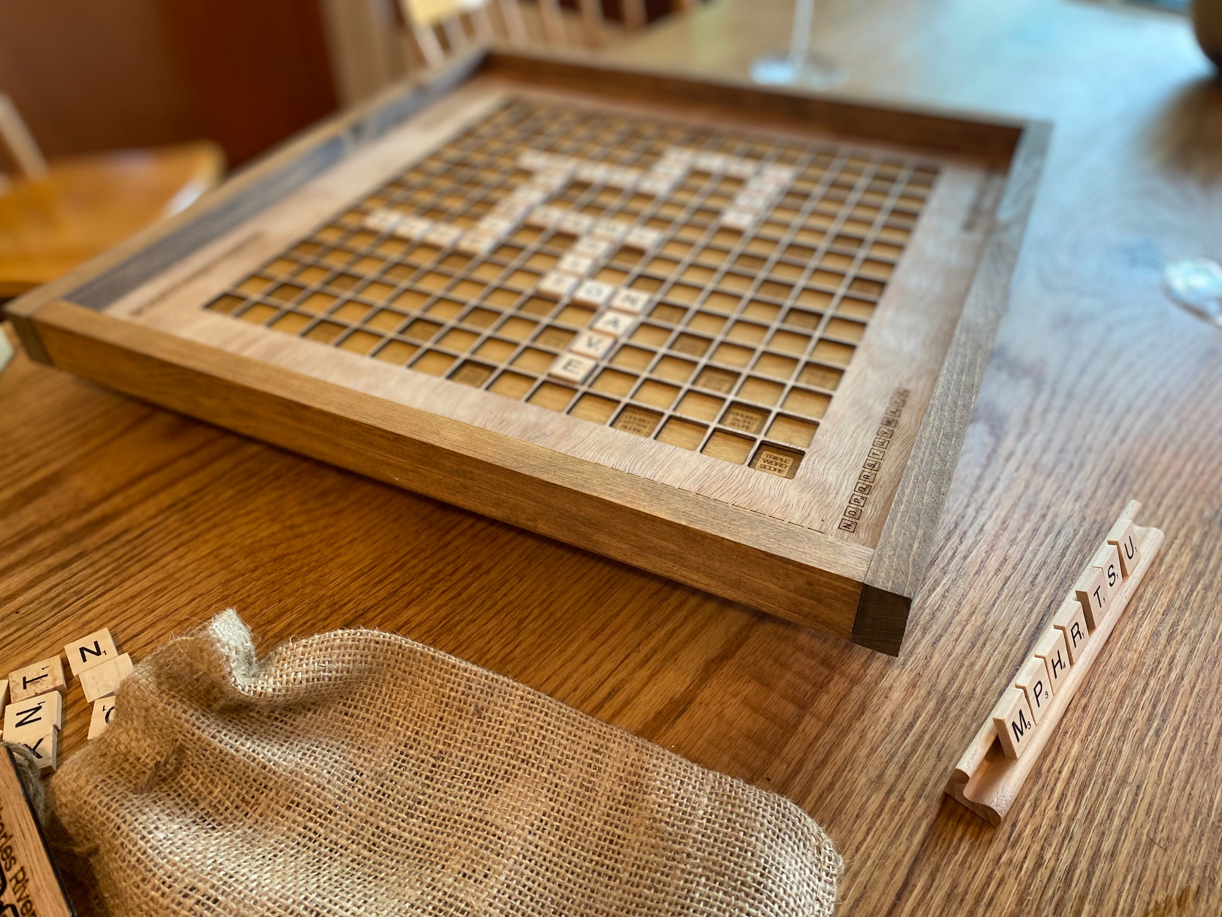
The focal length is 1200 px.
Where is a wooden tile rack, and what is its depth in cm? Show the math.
Pixel: (987, 754)
Edge pixels: (973, 811), (1159, 529)
Size in pixels = √((1159 - 973)² + (811 - 529)²) = 338 px
Physical size ≈ 15.0 cm
Depth = focal length × physical size / size in pixels = 1200 × 15.0 / 338 = 53.3 cm
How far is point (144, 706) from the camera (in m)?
0.536
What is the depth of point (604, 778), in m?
0.529
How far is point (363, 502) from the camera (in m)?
0.677
